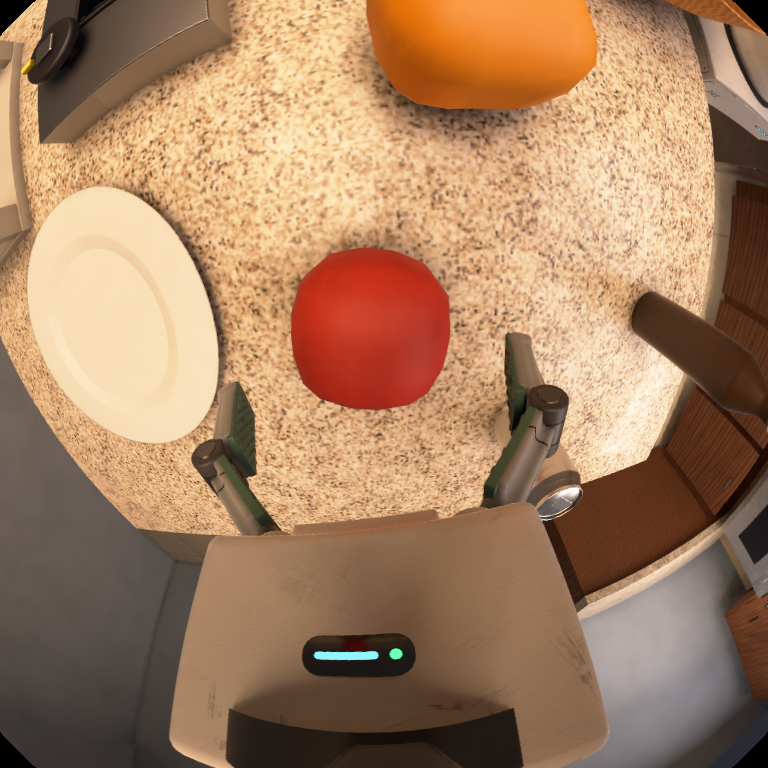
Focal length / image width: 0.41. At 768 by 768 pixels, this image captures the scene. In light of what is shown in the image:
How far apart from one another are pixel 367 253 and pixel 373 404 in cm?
9.4

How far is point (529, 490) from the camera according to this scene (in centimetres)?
8.5

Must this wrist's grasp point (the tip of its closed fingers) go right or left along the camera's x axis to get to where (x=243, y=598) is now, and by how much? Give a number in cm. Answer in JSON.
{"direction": "left", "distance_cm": 2.2}

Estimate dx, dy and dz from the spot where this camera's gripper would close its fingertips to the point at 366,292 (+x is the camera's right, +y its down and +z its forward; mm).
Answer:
(-3, -45, 5)

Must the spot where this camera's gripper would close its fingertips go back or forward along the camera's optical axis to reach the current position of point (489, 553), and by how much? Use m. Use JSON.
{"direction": "back", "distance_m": 0.109}

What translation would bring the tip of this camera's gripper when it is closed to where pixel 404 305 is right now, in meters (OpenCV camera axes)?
(0.017, -0.038, 0.007)

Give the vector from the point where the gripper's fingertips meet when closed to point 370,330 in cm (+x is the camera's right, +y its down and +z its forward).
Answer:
(-0.1, -2.4, 0.7)

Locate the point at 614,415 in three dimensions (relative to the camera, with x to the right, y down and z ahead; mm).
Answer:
(330, 45, 362)

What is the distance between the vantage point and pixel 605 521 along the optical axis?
62.05 inches

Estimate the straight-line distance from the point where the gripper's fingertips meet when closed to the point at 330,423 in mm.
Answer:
194

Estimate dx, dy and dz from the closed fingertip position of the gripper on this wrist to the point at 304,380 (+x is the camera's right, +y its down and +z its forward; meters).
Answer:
(-0.046, 0.002, 0.043)

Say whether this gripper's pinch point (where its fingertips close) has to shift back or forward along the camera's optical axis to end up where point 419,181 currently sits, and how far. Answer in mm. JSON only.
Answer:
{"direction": "forward", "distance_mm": 52}

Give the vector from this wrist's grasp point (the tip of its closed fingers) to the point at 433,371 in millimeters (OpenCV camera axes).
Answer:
(37, -4, 37)

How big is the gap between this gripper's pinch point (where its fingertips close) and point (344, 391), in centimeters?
3.6

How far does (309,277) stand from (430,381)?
0.102 meters

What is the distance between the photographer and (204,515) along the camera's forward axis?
17.50 inches

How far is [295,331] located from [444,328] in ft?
0.295

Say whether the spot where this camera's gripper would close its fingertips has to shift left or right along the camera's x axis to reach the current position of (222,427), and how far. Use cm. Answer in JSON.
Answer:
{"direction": "left", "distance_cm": 6.3}

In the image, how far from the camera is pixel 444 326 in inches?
7.24

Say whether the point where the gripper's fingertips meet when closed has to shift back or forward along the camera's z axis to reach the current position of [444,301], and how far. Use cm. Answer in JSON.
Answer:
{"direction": "forward", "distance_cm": 2.3}
